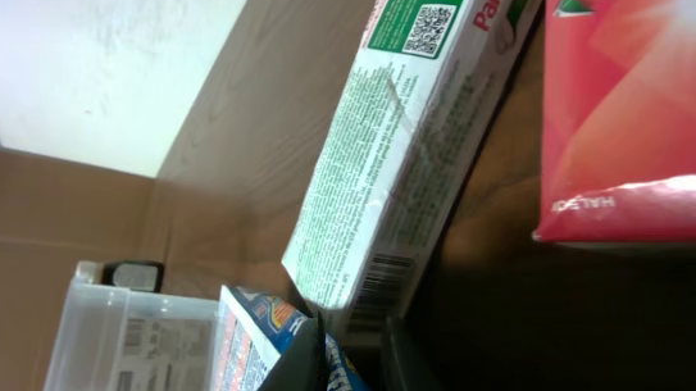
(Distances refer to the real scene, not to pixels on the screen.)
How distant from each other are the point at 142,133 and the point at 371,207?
2.936 feet

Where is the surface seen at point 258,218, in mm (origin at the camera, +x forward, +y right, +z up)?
(286, -61, -16)

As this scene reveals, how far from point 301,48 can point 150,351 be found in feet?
0.724

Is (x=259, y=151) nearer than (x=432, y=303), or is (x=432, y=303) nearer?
(x=432, y=303)

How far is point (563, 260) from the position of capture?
91mm

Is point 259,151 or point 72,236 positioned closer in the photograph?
point 259,151

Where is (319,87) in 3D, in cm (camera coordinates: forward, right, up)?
(23.5, -1.6, 6.1)

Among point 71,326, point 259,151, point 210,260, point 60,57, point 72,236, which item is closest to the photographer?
point 71,326

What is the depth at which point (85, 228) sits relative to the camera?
3.477 ft

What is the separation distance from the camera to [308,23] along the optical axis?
274mm

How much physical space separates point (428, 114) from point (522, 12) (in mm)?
36

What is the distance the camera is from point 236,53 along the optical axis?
0.471 metres

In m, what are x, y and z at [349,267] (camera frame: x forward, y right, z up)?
(0.116, 0.000, -0.020)

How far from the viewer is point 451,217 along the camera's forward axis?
12.4 cm

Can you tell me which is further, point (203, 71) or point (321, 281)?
point (203, 71)

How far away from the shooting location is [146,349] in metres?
0.265

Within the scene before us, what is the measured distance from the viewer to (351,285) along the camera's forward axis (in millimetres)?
114

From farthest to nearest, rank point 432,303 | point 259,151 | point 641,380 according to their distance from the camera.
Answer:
point 259,151, point 432,303, point 641,380

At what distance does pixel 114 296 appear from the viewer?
0.885 ft

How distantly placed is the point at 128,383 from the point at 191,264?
0.211 metres

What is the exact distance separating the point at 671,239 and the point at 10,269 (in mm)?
1246

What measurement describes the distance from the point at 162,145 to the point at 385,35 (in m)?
0.920

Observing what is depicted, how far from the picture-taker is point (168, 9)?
0.513m
